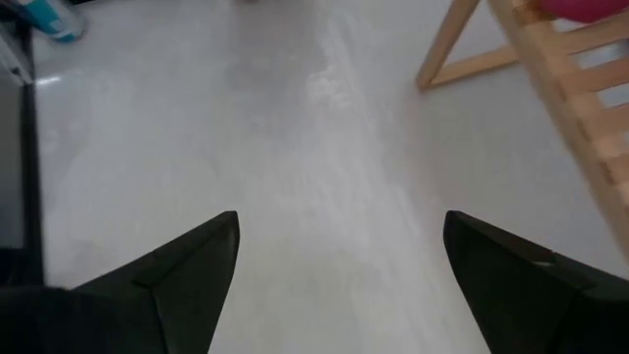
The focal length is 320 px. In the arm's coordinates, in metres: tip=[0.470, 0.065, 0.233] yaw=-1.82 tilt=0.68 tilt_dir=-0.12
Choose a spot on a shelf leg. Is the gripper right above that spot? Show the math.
Shelf leg: pixel (447, 49)
Where the gripper would land: (347, 262)
Offset right in the picture ≈ 0.107 m
Offset up in the picture ≈ 0.202 m
Picture right, in the arm's axes = (cos(yaw), sin(yaw)) = (cos(-1.82), sin(-1.82)) = (-0.247, -0.969)
Picture up, in the arm's axes = (-sin(yaw), cos(yaw)) = (0.969, -0.247)
Move = offset right * picture right + offset up * picture up = 0.107 * (-0.247, -0.969) + 0.202 * (0.969, -0.247) = (0.169, -0.154) m
Goal = tip + move = (0.470, 0.065) + (0.169, -0.154) = (0.639, -0.089) m
Distance to move = sqrt(0.169^2 + (-0.154)^2) = 0.229 m
Lined up (within 0.02 m)? 0.229 >= 0.02, so no
